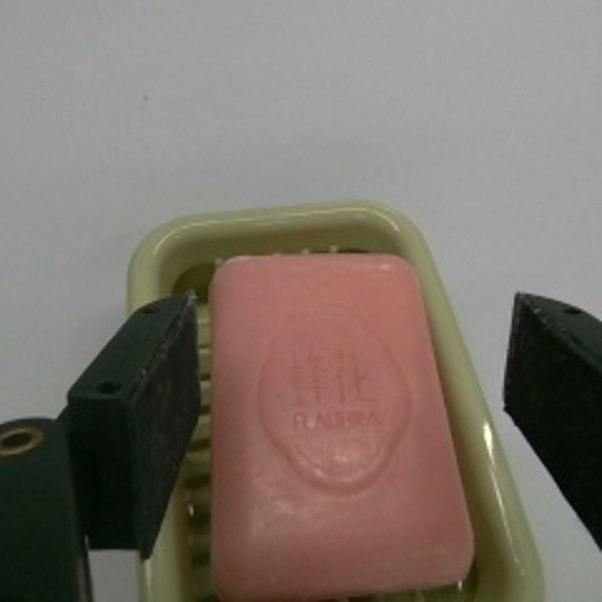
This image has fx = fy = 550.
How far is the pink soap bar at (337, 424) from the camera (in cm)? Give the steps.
Physical size ≈ 4.8 cm
Edge pixels: (211, 431), (447, 418)
Size in the image = √((447 − 211)² + (431 − 418)²) = 236 px
Depth = focal length × physical size ÷ size in the image = 550 × 4.8 ÷ 236 = 11.2 cm
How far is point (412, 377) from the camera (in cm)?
11.6
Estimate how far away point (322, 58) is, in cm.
23.7
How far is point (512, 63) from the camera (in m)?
0.244
